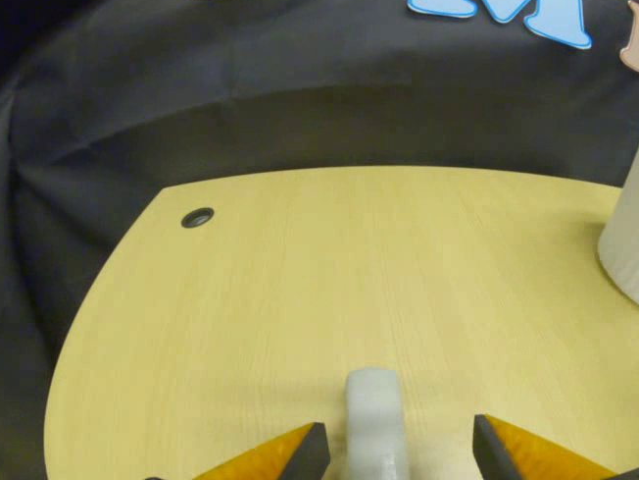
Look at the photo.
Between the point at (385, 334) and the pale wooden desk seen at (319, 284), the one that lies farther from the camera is the pale wooden desk seen at (319, 284).
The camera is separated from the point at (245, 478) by 8 centimetres.
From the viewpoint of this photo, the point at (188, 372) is 23 centimetres away.
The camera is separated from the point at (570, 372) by 17 centimetres.
